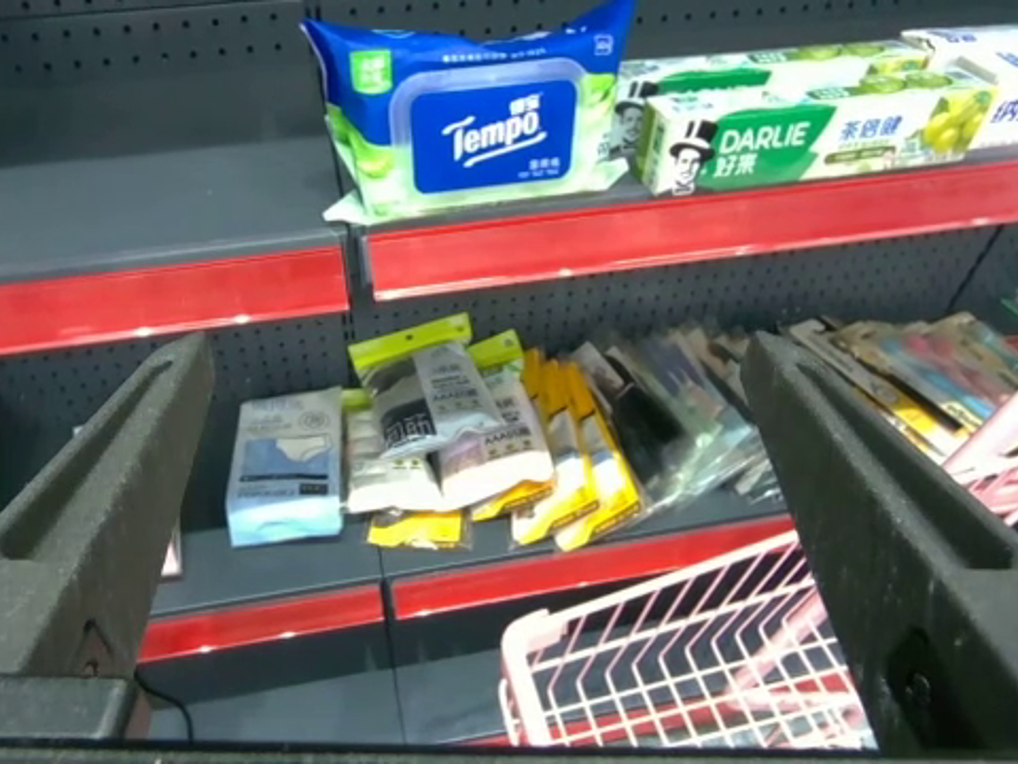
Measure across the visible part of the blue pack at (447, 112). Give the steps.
Real span ≈ 16.6 cm
Edge pixels: (329, 120), (612, 103)
Span in pixels = √((612 − 329)² + (120 − 103)²) = 284 px
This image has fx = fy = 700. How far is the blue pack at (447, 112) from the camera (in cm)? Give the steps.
Distance from the camera = focal length × real span ÷ span in pixels = 700 × 16.6 ÷ 284 = 40.9 cm
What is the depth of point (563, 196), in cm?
44.4
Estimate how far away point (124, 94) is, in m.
0.584
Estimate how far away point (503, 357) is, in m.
0.880
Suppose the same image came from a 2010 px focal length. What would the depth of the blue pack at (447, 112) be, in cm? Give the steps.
Distance from the camera = focal length × real span ÷ span in pixels = 2010 × 16.6 ÷ 284 = 117.5 cm
